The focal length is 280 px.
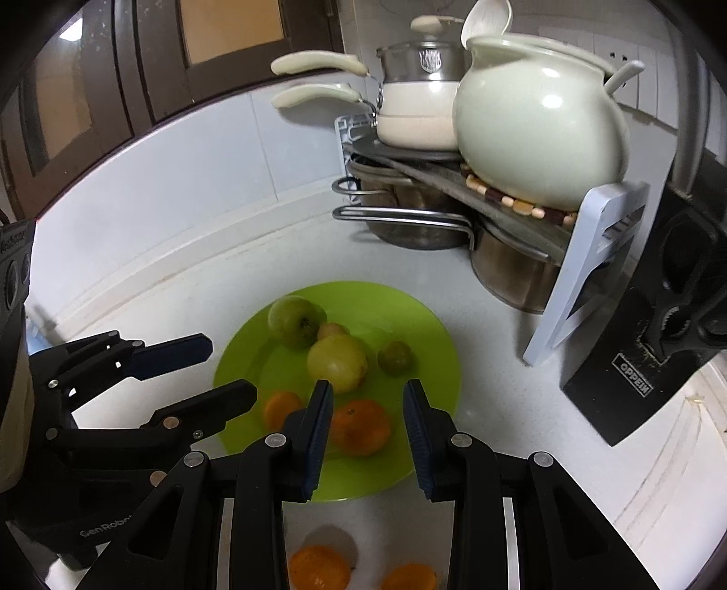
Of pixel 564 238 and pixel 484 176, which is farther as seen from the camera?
pixel 484 176

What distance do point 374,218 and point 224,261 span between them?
0.264 metres

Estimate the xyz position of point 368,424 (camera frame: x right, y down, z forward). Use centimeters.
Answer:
(0.1, 7.3, 17.2)

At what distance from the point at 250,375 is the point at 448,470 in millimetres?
218

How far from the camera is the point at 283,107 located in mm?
312

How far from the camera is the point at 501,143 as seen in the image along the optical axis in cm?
14.9

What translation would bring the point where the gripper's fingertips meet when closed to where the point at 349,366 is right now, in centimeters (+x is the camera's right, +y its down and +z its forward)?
(-1.4, 0.3, 7.3)

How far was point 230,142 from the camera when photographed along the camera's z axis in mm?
334

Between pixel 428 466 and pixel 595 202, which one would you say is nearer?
pixel 428 466

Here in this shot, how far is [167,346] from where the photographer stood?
129 mm

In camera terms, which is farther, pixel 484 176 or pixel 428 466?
pixel 484 176

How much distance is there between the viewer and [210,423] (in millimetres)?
100

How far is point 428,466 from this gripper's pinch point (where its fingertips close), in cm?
6.1

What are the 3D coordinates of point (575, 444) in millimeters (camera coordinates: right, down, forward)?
(172, 110, 166)

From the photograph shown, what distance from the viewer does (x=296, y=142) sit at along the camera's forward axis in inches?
15.02

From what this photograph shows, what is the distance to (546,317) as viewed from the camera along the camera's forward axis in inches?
6.73

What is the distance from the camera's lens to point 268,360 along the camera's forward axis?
0.849 feet

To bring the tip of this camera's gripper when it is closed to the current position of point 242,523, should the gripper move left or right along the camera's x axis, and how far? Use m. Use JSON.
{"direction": "left", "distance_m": 0.029}

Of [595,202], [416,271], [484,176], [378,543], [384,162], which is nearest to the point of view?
[595,202]

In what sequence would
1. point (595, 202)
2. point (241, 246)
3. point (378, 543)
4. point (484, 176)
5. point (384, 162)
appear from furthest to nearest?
point (241, 246) → point (384, 162) → point (484, 176) → point (378, 543) → point (595, 202)

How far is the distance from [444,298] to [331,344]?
14.9cm

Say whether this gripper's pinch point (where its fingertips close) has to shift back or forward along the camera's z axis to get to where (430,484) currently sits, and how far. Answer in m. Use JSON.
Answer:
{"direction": "back", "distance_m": 0.062}

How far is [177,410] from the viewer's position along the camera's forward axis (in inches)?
3.54

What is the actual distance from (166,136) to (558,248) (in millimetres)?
495

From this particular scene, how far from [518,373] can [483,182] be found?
17.0cm

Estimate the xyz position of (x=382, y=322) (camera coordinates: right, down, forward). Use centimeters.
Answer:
(1.5, 1.0, 27.3)

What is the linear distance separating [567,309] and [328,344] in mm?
177
